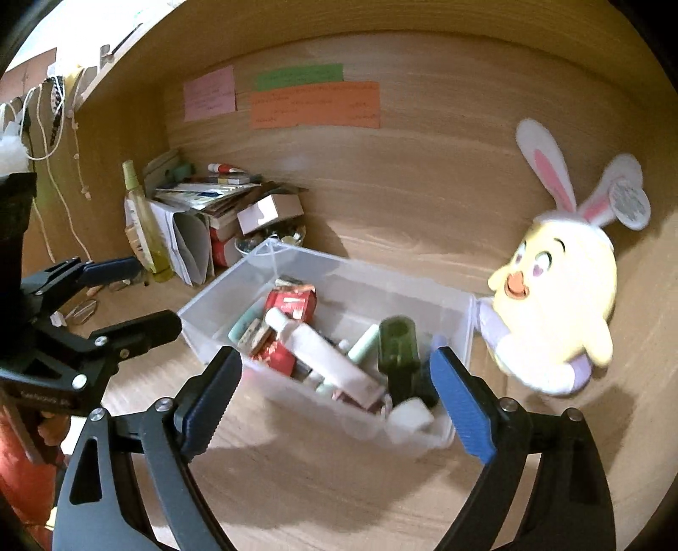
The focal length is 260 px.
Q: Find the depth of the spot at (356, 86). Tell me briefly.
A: Estimated at 10.1 inches.
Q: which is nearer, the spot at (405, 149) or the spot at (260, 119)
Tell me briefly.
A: The spot at (405, 149) is closer.
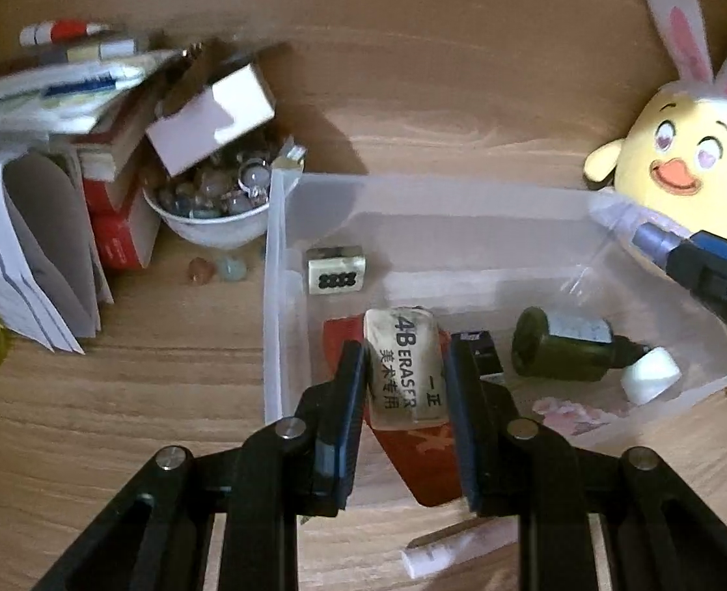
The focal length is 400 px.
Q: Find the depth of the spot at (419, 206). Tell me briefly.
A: Estimated at 8.9 inches.
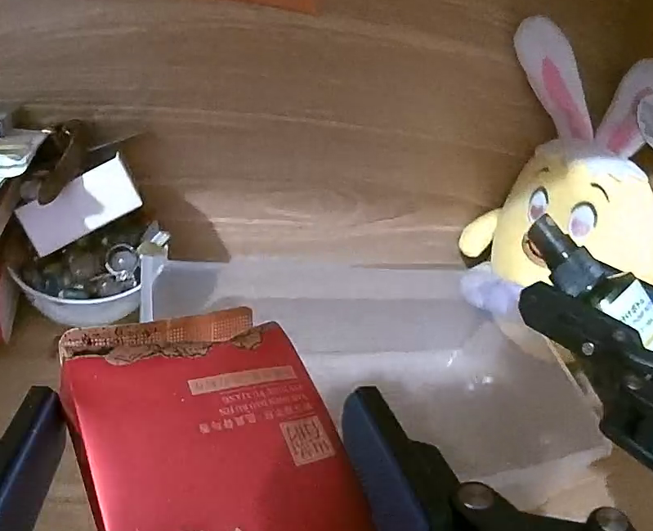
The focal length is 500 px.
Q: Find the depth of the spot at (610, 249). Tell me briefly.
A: Estimated at 13.3 inches.
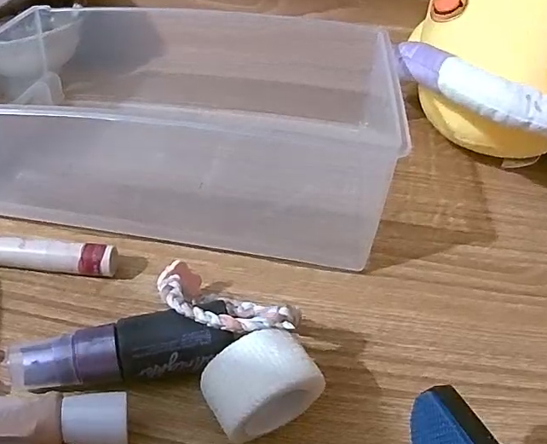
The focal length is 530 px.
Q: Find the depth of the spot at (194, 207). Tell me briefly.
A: Estimated at 9.6 inches.
